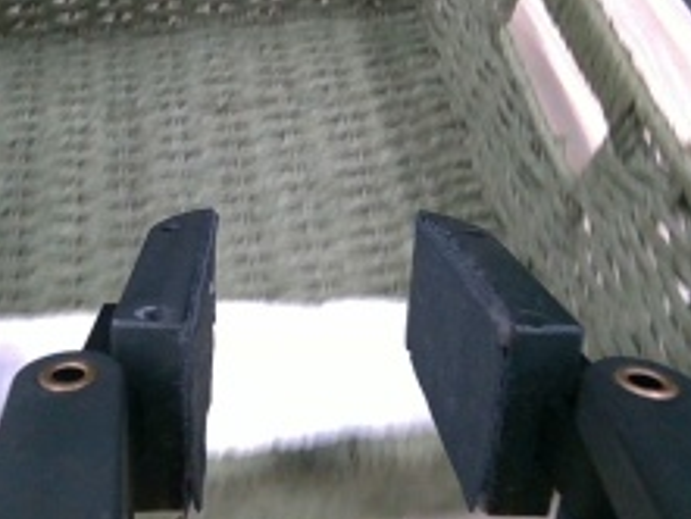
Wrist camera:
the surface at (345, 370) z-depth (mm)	273
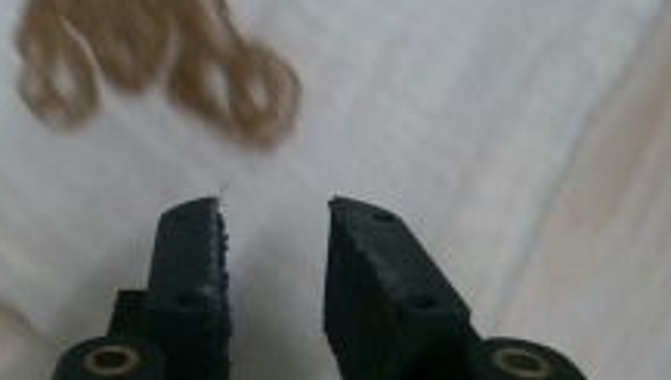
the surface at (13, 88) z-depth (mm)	130
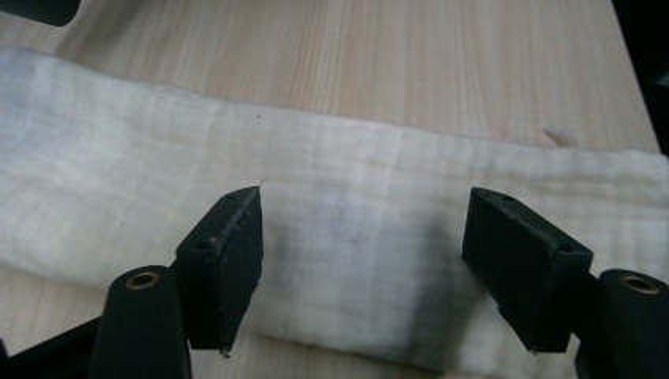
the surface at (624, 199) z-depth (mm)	132
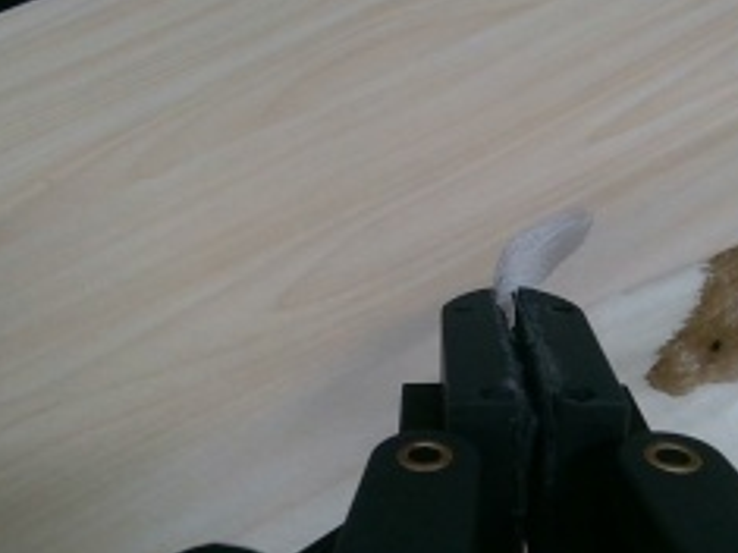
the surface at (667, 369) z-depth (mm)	153
